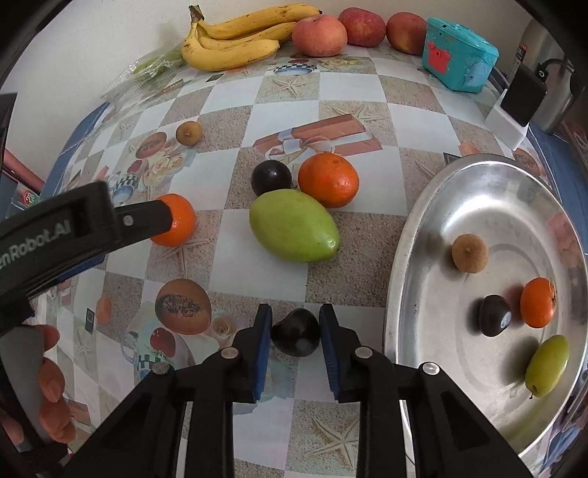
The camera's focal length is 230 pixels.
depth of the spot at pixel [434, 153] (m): 0.146
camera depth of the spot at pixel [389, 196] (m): 0.144
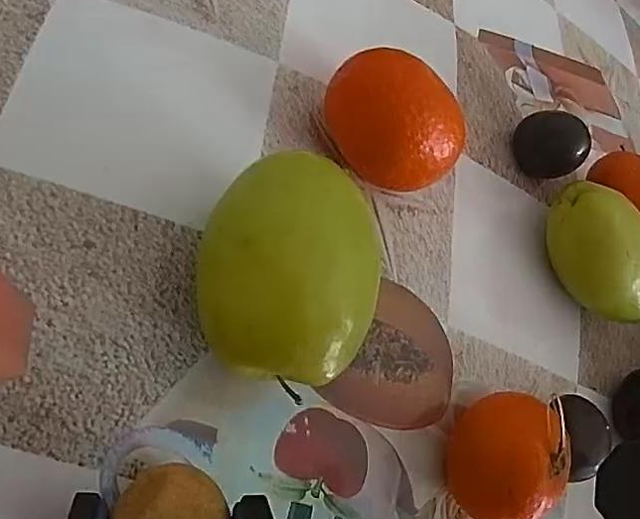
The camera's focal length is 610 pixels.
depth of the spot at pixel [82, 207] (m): 0.134
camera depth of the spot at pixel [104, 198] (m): 0.137
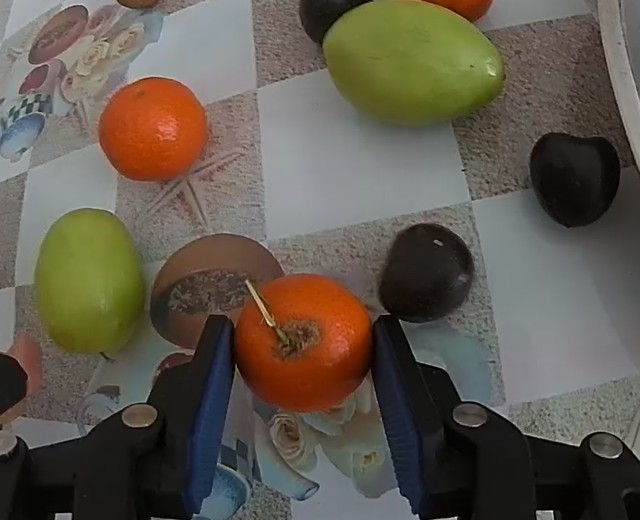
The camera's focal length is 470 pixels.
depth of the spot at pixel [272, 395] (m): 0.113
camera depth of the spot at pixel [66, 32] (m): 0.221
